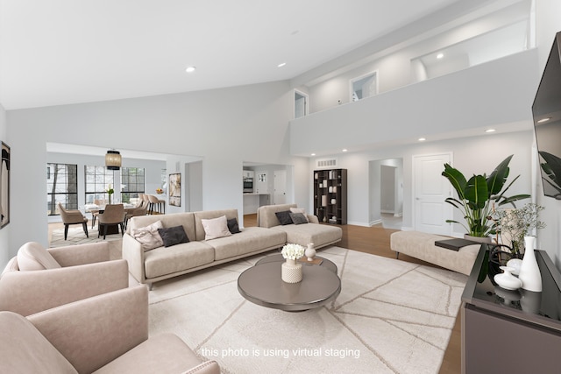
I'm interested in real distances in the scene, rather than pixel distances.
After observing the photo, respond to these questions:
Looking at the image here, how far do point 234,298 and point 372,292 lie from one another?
5.36 feet

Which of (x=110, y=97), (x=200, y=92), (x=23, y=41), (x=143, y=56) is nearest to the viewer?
(x=23, y=41)

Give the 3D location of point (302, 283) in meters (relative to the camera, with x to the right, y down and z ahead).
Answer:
(0.22, 0.95, 2.34)

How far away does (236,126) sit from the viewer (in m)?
6.53

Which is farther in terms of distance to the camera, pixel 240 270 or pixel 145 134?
pixel 145 134

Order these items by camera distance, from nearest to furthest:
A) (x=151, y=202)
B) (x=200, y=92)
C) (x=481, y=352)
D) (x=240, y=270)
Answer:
(x=481, y=352) < (x=240, y=270) < (x=200, y=92) < (x=151, y=202)

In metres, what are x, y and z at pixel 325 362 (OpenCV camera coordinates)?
(0.33, 1.29, 1.76)

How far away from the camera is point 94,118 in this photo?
14.3 feet

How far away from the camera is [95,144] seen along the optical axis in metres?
4.40

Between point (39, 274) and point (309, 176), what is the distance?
308 inches

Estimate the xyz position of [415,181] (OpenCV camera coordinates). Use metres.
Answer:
(3.61, -0.14, 6.40)

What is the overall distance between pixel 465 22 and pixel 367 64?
8.15 ft

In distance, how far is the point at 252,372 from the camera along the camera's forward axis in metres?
1.67

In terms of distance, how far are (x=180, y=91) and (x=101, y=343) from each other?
197 inches

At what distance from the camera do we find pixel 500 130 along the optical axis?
4.91 meters

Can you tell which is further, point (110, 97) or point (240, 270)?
point (110, 97)

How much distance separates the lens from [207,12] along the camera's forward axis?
244 centimetres

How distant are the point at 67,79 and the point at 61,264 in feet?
7.09

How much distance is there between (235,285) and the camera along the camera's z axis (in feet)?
10.1

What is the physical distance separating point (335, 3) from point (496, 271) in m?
4.02

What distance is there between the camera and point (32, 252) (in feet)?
6.10

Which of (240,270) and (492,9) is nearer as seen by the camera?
(240,270)

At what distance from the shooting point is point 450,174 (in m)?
3.40
